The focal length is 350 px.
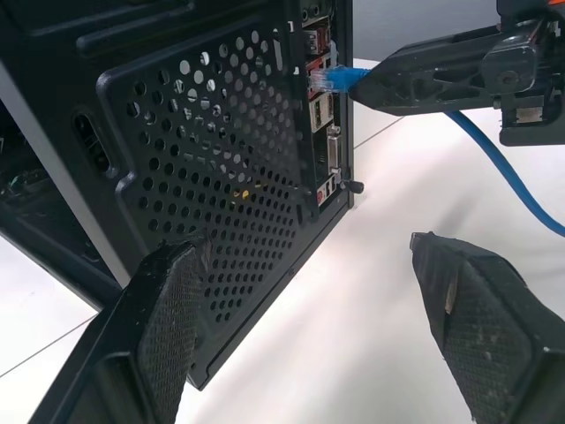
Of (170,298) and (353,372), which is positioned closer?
(170,298)

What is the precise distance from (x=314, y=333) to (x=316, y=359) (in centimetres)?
1.8

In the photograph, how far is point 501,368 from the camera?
2.44 inches

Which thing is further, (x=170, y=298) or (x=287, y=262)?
(x=287, y=262)

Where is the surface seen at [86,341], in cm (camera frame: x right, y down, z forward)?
(-3.4, 2.2, 6.0)

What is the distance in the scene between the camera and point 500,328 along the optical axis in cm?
6.2

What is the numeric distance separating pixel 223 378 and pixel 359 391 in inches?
3.06

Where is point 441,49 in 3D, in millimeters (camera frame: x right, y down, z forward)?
(65, -67, 139)

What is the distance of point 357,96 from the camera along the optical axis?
184 mm

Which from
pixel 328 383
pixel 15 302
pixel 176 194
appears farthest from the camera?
pixel 15 302

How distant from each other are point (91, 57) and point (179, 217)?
0.07m

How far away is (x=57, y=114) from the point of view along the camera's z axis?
0.326ft

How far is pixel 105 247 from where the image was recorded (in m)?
0.13

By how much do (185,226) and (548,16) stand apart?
0.510ft

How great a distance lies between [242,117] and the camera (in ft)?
0.53

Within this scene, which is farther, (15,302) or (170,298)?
(15,302)

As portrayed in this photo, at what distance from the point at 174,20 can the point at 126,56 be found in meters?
0.02

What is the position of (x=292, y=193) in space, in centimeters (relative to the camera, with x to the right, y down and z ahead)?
(0.7, -1.3, 21.7)

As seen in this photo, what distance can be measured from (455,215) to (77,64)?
271 millimetres

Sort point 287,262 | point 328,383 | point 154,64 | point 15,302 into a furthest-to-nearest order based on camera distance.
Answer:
1. point 15,302
2. point 287,262
3. point 328,383
4. point 154,64

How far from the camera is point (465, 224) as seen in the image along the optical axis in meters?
0.27

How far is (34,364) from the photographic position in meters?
0.24

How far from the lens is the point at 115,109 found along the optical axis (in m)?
0.11
